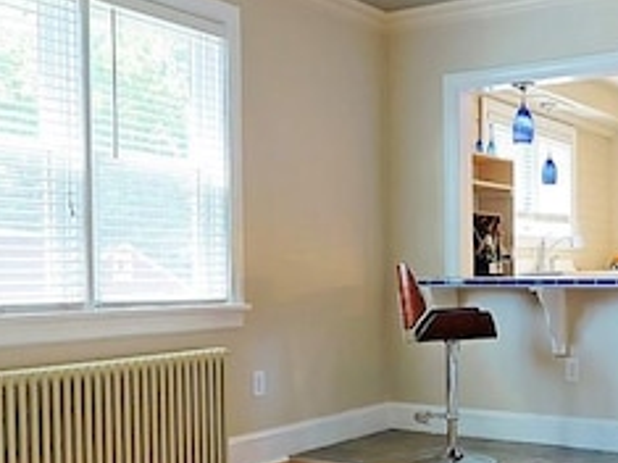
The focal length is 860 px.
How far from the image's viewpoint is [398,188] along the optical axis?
5.48m

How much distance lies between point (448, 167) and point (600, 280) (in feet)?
4.45

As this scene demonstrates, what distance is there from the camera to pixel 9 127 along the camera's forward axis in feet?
12.0

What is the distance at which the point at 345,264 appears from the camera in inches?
204

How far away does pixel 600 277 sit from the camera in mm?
4286

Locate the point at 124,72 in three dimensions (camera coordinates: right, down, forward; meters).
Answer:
(-0.77, -0.69, 4.11)

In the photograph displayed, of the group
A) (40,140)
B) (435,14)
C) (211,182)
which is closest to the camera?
(40,140)

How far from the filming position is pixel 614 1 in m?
4.55

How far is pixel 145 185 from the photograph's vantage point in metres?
4.16

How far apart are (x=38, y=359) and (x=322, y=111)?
7.10ft

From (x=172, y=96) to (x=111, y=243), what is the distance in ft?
2.53

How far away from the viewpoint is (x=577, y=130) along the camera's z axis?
7973 millimetres

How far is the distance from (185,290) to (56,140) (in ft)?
3.02

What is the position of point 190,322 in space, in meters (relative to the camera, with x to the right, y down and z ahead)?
(-0.53, 0.44, 4.28)

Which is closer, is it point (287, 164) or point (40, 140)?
point (40, 140)

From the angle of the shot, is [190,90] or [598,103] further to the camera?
[598,103]

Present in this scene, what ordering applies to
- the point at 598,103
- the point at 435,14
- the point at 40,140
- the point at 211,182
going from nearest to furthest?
the point at 40,140
the point at 211,182
the point at 435,14
the point at 598,103

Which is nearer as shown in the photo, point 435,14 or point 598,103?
point 435,14

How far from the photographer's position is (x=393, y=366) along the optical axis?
546 centimetres

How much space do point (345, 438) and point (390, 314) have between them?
0.85 m

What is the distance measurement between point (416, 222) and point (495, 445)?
4.85ft

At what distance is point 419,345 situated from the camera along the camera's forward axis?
5.34 meters

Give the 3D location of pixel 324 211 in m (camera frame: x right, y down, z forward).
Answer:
(0.11, -0.11, 5.07)
